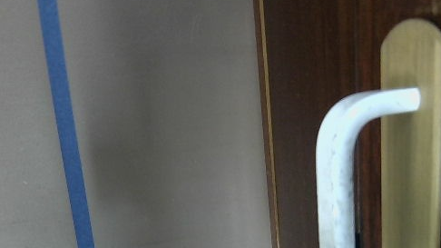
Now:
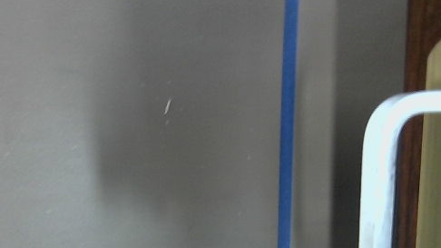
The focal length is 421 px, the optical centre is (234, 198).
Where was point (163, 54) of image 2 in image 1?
out of view
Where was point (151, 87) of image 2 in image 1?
out of view
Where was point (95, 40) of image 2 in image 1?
out of view
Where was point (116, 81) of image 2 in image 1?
out of view
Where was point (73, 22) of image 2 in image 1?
out of view
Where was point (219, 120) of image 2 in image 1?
out of view
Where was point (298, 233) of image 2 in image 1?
out of view
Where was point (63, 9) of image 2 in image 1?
out of view
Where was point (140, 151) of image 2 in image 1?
out of view
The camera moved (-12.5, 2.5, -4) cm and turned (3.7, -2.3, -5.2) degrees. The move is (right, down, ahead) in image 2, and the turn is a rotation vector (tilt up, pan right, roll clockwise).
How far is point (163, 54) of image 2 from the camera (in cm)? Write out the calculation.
Same point in image 1: out of view, so can't triangulate
Depth by eye ≈ 27.2 cm
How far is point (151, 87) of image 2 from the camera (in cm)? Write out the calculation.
Same point in image 1: out of view, so can't triangulate
Depth by eye ≈ 27.4 cm
